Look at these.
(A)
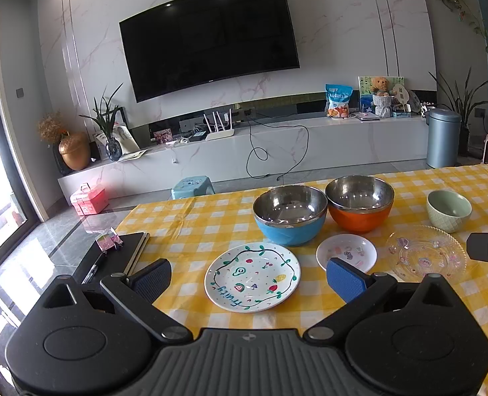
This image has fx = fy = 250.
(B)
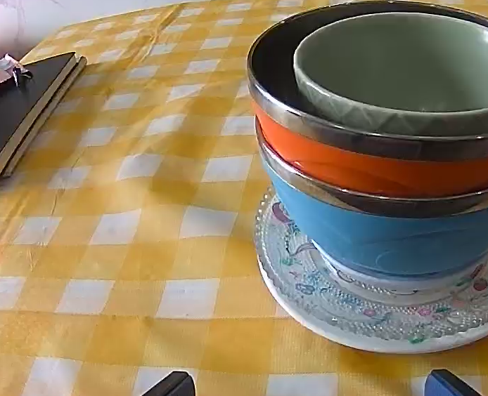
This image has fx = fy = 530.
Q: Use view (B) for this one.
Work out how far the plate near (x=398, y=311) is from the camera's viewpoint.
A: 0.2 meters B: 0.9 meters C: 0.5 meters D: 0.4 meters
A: A: 0.2 meters
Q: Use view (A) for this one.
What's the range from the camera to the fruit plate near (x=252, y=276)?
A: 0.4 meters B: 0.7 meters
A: A: 0.4 meters
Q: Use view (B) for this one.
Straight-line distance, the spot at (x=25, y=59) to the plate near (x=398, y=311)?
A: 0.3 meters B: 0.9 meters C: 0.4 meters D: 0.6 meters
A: D: 0.6 meters
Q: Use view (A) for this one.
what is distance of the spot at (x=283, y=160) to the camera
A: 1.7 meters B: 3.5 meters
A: A: 1.7 meters
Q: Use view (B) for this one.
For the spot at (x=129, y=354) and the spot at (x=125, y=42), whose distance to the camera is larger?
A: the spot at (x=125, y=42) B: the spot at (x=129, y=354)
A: A: the spot at (x=125, y=42)
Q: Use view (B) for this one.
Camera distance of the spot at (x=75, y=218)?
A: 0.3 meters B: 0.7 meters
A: A: 0.3 meters
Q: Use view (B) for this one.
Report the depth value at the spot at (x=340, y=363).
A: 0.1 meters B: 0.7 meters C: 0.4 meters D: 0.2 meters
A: D: 0.2 meters
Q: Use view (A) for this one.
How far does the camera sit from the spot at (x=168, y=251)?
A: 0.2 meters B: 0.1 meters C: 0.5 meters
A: C: 0.5 meters
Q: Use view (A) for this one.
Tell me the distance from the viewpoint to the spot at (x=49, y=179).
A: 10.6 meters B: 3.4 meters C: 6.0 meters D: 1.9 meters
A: D: 1.9 meters
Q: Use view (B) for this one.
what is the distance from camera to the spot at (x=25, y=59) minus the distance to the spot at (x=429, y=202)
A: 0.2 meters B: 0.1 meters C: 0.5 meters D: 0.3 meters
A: C: 0.5 meters
